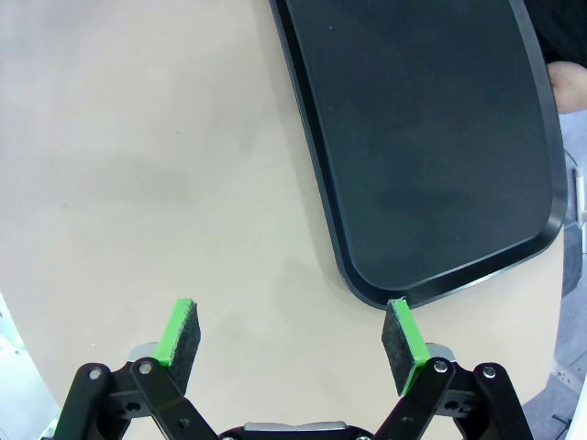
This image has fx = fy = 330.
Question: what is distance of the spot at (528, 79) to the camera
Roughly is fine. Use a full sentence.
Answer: The spot at (528, 79) lies at roughly 0.25 meters from the camera.

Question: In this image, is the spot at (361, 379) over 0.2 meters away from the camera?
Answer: yes

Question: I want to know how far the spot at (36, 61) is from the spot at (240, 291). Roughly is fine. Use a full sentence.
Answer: Going straight from the spot at (36, 61) to the spot at (240, 291) covers 0.28 meters.

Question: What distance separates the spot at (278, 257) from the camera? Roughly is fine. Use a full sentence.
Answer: The distance from the camera to the spot at (278, 257) is 0.26 meters.

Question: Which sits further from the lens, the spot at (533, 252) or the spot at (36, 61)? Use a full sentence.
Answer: Of the spot at (36, 61) and the spot at (533, 252), the more remote from the camera is the spot at (533, 252).

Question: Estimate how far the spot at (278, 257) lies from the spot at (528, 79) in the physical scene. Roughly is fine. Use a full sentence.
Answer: The vector from the spot at (528, 79) to the spot at (278, 257) has a length of 0.30 meters.

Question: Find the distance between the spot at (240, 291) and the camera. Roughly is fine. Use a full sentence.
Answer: In this image, the depth of the spot at (240, 291) is roughly 0.26 meters.

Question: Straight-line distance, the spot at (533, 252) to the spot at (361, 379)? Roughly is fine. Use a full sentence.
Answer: The straight-line distance between the spot at (533, 252) and the spot at (361, 379) is 0.21 meters.

